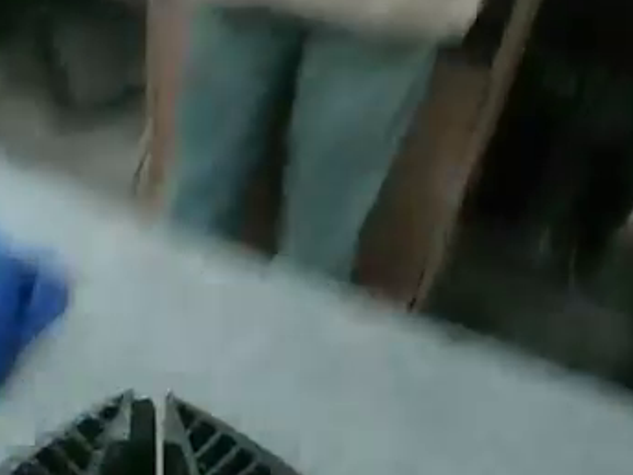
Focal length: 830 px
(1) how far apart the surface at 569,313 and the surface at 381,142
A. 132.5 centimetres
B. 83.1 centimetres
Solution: B
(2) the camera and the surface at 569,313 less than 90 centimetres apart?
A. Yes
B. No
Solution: B
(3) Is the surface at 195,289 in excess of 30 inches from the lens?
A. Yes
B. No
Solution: B
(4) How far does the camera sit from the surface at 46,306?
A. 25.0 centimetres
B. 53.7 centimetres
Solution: B
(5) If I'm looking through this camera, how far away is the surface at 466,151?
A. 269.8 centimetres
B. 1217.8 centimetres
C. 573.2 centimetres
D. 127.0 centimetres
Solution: D
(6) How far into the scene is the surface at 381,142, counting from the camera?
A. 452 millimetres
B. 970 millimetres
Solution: B
